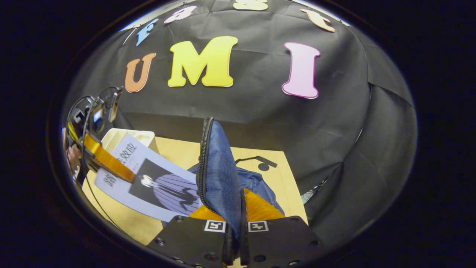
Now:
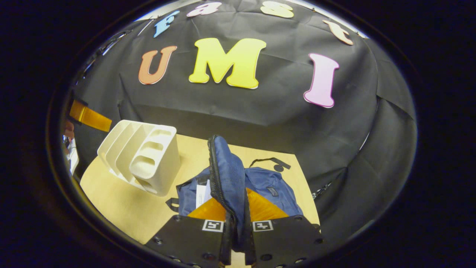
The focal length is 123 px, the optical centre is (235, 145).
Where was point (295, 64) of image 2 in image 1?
[270, 57]
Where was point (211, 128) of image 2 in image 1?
[194, 130]
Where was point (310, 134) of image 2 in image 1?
[296, 129]
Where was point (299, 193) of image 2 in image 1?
[284, 194]
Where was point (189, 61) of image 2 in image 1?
[166, 66]
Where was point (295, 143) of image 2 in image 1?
[281, 140]
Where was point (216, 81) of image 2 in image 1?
[192, 83]
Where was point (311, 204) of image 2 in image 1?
[299, 205]
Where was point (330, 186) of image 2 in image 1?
[326, 183]
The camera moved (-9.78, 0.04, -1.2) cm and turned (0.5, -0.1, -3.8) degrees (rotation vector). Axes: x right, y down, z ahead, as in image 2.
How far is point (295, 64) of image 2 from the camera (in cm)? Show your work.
Match in image 1: (270, 57)
Lens distortion: too large to triangulate
Depth by eye ≈ 40.9 cm
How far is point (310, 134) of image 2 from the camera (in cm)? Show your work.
Match in image 1: (296, 129)
Lens distortion: too large to triangulate
Depth by eye ≈ 62.3 cm
